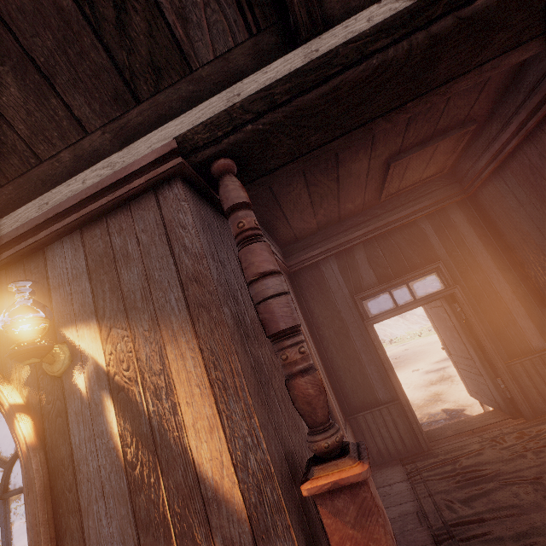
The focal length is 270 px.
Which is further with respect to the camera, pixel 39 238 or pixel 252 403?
pixel 39 238

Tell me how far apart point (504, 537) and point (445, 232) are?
170 inches

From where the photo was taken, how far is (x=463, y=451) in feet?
13.5

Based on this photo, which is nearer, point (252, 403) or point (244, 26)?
point (252, 403)

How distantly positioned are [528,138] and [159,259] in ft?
15.7

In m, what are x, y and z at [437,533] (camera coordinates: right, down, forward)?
(1.75, 2.77, 2.90)

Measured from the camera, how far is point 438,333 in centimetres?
626

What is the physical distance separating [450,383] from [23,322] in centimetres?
1244

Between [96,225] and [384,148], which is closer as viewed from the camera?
[96,225]

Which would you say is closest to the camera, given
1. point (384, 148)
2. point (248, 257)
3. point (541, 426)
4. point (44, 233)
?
point (248, 257)

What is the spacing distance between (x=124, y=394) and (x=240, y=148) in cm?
189

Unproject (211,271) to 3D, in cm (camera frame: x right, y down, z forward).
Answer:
(-41, -1, 181)

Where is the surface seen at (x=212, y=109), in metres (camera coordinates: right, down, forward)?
(-0.43, -1.15, 1.92)

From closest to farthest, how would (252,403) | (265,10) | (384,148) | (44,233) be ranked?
1. (252,403)
2. (265,10)
3. (44,233)
4. (384,148)

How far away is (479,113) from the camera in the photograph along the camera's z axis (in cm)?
379

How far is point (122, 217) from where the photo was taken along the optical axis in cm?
206

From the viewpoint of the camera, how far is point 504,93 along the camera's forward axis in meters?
3.55

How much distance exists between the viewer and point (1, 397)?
191 centimetres

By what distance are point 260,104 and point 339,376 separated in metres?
4.73

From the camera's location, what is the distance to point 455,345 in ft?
18.3

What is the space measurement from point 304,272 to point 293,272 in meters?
0.24

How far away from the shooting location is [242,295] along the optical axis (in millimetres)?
2240

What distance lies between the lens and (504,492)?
307 cm
